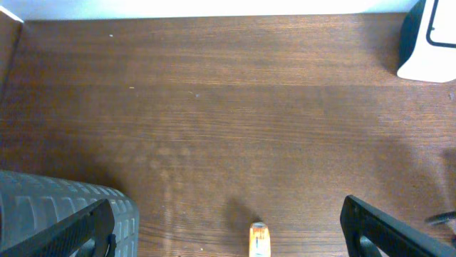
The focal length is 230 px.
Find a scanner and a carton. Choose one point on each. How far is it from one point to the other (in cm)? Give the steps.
Scanner: pixel (431, 43), depth ≈ 33.9 cm
Carton: pixel (259, 240), depth ≈ 30.9 cm
Offset in the image plane ≈ 37.8 cm
Depth offset = 33.9 − 30.9 = 3.0 cm
Straight-line distance = √(offset in the image plane² + depth offset²) = √(37.8² + 3.0²) = 37.9 cm
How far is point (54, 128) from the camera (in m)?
0.429
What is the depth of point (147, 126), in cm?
41.4
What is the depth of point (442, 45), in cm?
33.6
